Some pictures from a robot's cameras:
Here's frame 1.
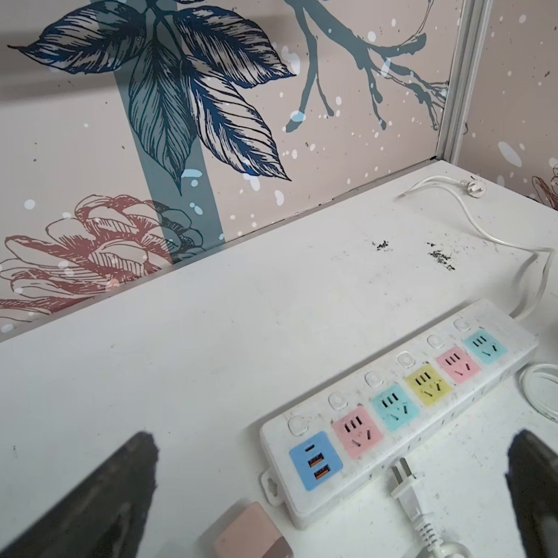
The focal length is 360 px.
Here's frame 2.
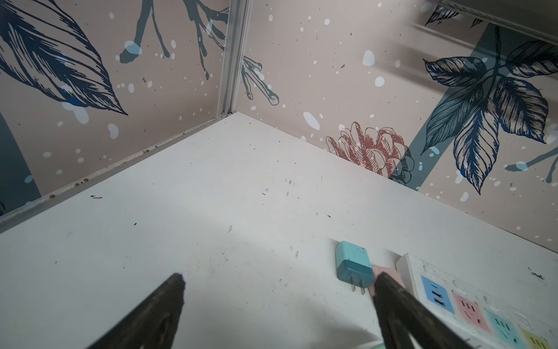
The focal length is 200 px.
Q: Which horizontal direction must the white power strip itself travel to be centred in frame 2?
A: left
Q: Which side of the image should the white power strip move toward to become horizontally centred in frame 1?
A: left
